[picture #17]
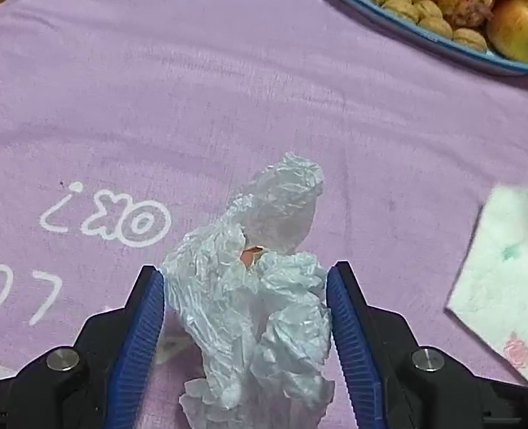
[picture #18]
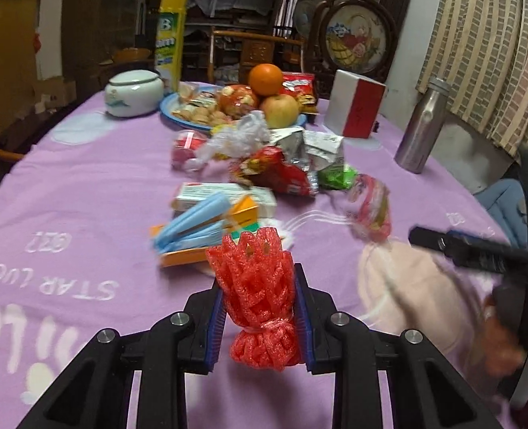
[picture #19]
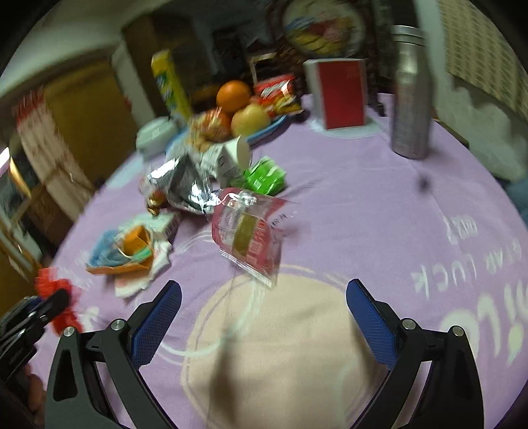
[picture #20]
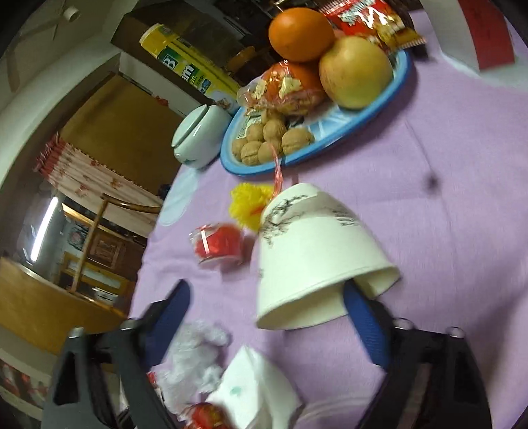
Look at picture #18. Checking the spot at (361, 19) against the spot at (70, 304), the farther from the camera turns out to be the spot at (361, 19).
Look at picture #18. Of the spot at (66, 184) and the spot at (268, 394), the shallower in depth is the spot at (268, 394).
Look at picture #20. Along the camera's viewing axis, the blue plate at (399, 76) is 13.2 cm out.
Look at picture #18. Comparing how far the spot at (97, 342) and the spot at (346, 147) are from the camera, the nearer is the spot at (97, 342).
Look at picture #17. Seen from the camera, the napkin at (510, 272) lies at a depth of 20.9 cm.
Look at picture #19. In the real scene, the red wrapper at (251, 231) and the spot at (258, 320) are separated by 7.2 cm, point to point.
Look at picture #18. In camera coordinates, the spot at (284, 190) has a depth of 27.5 cm.
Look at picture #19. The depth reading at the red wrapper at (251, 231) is 16.1 cm.
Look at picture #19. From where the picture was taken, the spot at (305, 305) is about 14.7 cm away.
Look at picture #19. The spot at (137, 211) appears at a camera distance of 31.0 cm.
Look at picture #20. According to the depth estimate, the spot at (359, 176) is 15.2 cm from the camera.
